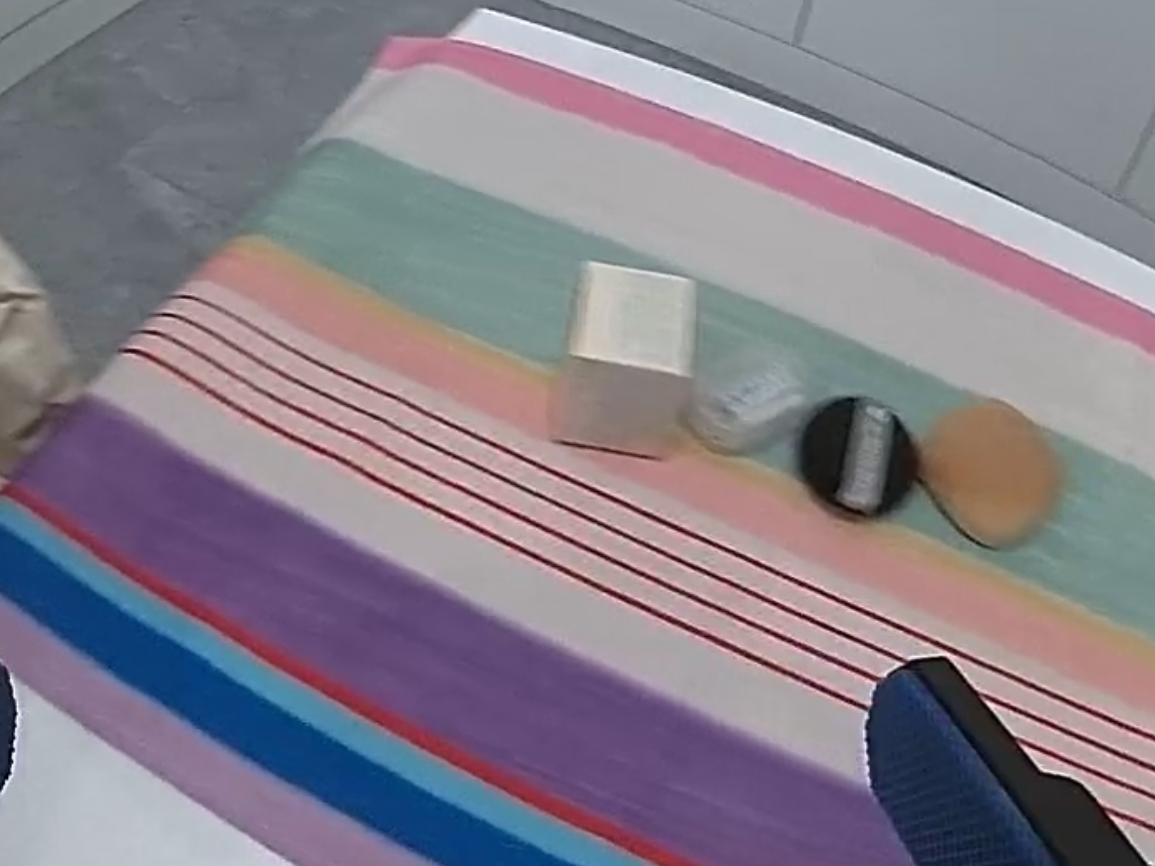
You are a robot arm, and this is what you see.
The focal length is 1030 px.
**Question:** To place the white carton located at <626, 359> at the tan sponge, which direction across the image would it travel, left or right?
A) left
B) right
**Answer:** B

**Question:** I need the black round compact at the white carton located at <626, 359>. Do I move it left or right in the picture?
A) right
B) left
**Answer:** B

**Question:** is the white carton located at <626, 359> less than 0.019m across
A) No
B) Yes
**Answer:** A

